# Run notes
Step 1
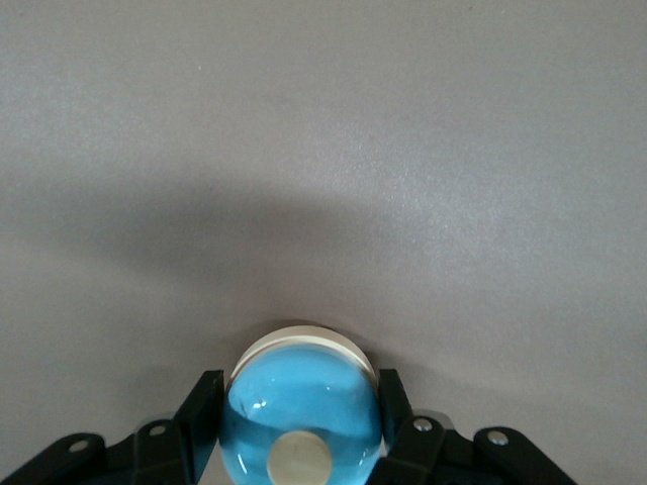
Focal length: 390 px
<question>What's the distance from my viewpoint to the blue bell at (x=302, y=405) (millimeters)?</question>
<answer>About 122 millimeters.</answer>
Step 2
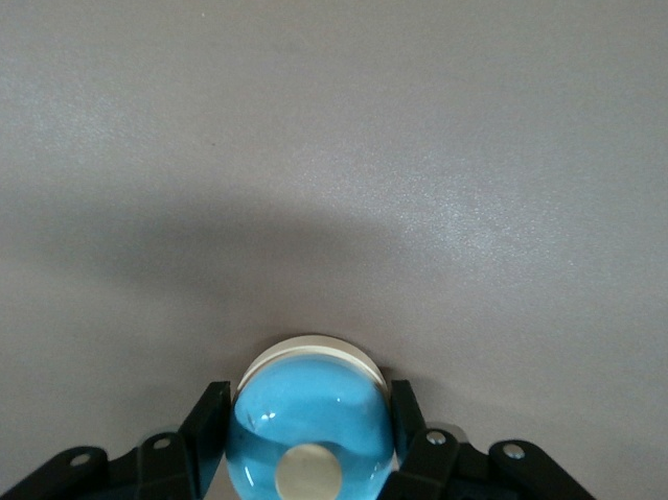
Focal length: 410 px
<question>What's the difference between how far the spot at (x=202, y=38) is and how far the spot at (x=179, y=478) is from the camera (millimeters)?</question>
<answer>About 64 millimeters.</answer>
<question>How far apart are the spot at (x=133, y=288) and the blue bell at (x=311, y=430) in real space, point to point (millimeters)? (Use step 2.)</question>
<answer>About 91 millimeters.</answer>
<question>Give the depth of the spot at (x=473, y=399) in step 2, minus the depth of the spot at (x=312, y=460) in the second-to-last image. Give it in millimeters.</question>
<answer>44 millimeters.</answer>
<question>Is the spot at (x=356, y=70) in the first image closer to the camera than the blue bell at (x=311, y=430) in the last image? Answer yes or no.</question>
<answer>No.</answer>
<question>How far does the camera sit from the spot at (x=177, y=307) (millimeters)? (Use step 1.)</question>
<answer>About 166 millimeters.</answer>
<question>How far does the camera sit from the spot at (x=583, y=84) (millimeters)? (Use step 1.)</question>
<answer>About 156 millimeters.</answer>
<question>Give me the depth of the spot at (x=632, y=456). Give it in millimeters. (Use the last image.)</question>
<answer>About 159 millimeters.</answer>
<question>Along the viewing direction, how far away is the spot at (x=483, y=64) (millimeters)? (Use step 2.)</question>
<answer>About 153 millimeters.</answer>
